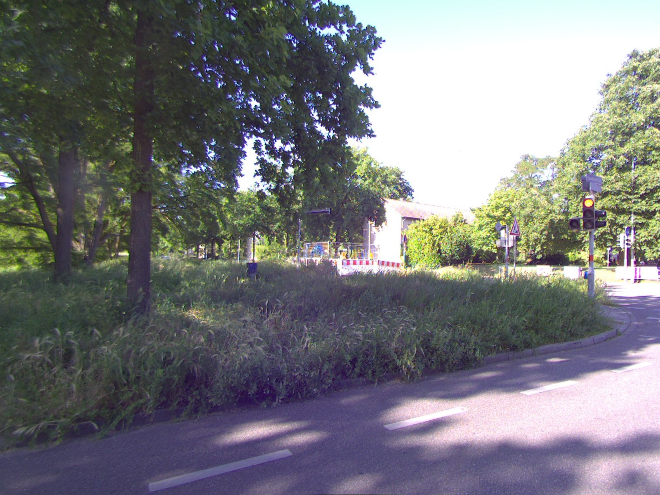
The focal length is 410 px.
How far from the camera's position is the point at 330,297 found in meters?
8.36

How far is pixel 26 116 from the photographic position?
292 inches

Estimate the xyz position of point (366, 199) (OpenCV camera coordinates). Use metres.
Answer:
(2.93, -3.68, 31.90)

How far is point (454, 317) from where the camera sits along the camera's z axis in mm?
6445

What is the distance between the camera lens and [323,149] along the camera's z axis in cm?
607

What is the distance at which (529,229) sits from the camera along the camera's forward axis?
3213 centimetres

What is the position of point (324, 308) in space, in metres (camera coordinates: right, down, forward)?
(-0.11, 1.09, 7.51)

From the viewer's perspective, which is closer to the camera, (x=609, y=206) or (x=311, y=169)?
(x=311, y=169)

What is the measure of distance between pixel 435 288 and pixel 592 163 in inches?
1109

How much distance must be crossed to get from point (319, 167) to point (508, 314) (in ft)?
14.4

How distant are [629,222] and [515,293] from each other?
26370 millimetres

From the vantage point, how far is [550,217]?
32.0 meters

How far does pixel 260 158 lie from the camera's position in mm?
7855

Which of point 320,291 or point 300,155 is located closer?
point 300,155

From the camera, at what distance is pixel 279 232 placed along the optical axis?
38.1 m

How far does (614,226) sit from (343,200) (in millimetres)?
20183

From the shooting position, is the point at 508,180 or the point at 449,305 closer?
the point at 449,305

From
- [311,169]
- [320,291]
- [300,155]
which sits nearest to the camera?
[300,155]

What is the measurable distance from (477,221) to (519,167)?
1779 centimetres

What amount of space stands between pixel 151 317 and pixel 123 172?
1.91 m

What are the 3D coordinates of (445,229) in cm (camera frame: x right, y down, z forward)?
(1375, -207, 4754)

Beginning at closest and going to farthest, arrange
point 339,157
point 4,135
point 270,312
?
point 270,312 < point 339,157 < point 4,135

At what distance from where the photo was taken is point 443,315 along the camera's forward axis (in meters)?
6.76
